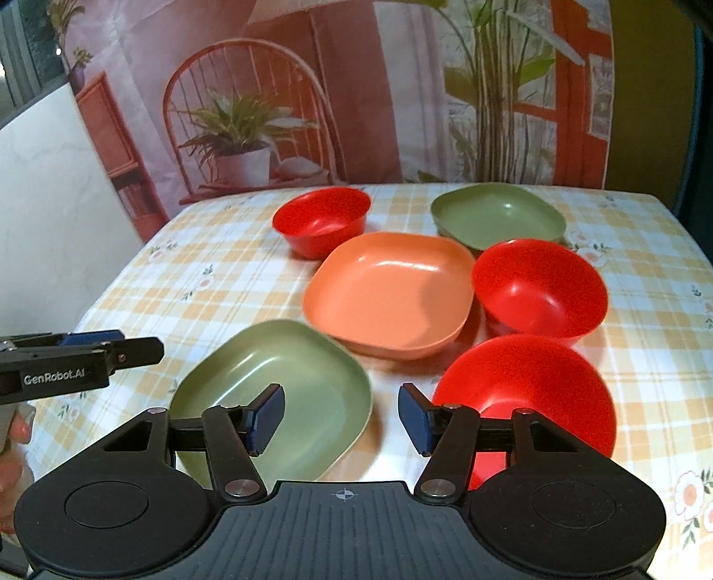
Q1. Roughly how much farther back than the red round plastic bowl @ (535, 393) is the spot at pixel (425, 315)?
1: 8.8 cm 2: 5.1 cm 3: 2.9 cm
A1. 1: 8.8 cm

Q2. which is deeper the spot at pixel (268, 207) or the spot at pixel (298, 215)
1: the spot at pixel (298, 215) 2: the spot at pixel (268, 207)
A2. 2: the spot at pixel (268, 207)

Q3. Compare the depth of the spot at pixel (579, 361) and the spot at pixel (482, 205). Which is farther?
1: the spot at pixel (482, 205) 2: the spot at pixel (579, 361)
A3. 1: the spot at pixel (482, 205)

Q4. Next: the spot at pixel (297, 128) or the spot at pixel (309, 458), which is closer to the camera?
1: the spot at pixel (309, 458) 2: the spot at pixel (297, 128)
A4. 1: the spot at pixel (309, 458)

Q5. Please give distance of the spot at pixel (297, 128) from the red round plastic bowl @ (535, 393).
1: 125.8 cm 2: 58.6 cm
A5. 2: 58.6 cm

